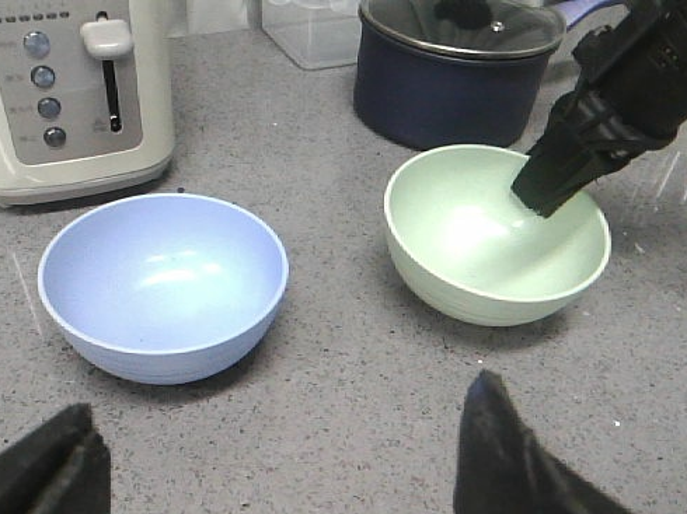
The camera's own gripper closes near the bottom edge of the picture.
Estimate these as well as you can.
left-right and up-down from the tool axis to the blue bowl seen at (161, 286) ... Left 8 cm, down 7 cm.
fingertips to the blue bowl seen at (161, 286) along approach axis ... 31 cm.
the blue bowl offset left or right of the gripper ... Left 8 cm.
